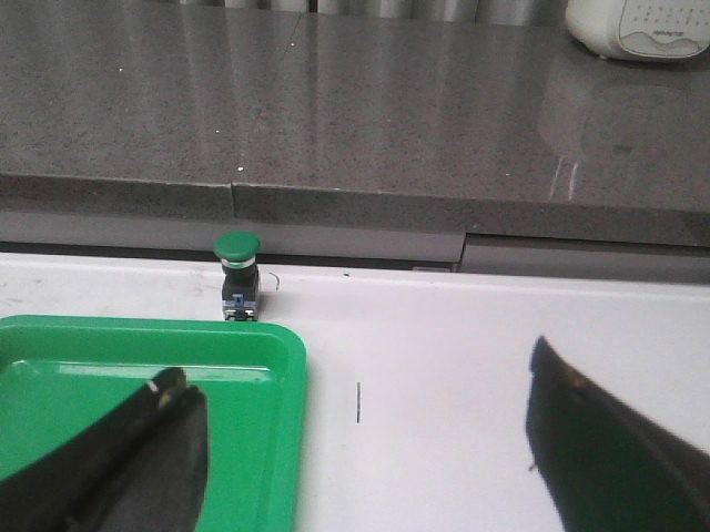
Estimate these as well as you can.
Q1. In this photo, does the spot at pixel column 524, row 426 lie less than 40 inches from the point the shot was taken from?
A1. Yes

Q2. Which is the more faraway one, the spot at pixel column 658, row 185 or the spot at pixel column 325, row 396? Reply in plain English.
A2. Between the spot at pixel column 658, row 185 and the spot at pixel column 325, row 396, the greater distance from the camera belongs to the spot at pixel column 658, row 185.

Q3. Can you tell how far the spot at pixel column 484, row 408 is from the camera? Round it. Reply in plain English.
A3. In this image, the depth of the spot at pixel column 484, row 408 is roughly 17 inches.

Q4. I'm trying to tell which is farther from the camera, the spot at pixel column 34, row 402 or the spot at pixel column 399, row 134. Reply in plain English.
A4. Of the spot at pixel column 34, row 402 and the spot at pixel column 399, row 134, the one with the larger depth is the spot at pixel column 399, row 134.

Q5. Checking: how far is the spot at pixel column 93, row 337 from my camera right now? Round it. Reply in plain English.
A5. By my estimate, the spot at pixel column 93, row 337 is 17 inches from the camera.

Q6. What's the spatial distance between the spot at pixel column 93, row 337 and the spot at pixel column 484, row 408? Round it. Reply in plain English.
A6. The straight-line distance between the spot at pixel column 93, row 337 and the spot at pixel column 484, row 408 is 12 inches.

